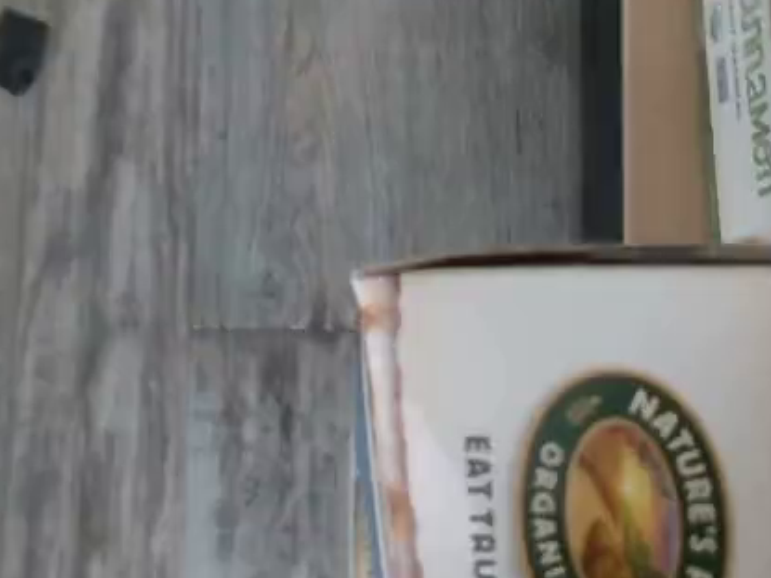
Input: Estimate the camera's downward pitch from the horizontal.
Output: 84°
